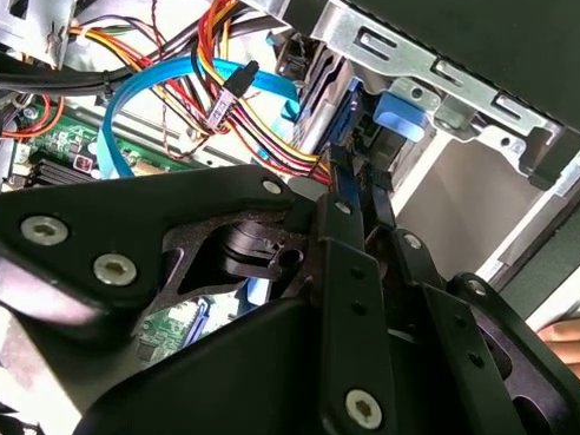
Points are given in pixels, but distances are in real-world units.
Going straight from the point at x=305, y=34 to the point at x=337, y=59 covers 7.1 cm.
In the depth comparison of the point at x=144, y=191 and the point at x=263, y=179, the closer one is the point at x=144, y=191.
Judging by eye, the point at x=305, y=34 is 13.0 cm from the camera.
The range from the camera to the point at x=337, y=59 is 19.7 cm.
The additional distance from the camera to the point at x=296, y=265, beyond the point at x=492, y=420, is 4.8 cm.
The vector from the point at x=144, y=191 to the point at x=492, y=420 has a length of 7.1 cm.
